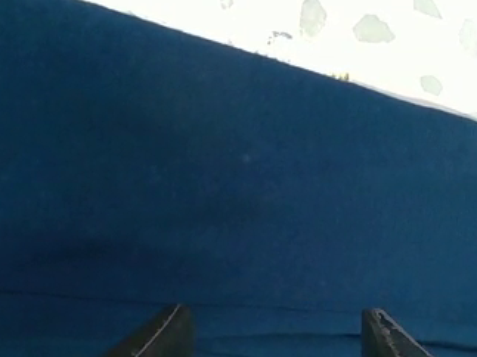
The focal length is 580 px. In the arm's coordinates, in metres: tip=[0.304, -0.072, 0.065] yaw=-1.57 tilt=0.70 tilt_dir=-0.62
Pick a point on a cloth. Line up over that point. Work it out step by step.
Cloth: at (269, 220)
Spot straight below the gripper: (213, 257)
Gap right in the image ≈ 0.021 m
Gap up in the image ≈ 0.010 m
Image right, in the arm's axes = (cos(yaw), sin(yaw)) = (cos(-1.57), sin(-1.57)) = (0.001, -1.000)
Image up, in the arm's axes = (-sin(yaw), cos(yaw)) = (1.000, 0.001)
Move = gap right × image right + gap up × image up = 0.021 × (0.001, -1.000) + 0.010 × (1.000, 0.001) = (0.010, -0.021) m
New position = tip + move = (0.304, -0.072) + (0.010, -0.021) = (0.314, -0.093) m
Distance to move = √(0.010² + (-0.021)²) = 0.023 m
Already lined up (within 0.02 m)? 0.023 ≥ 0.02, so no
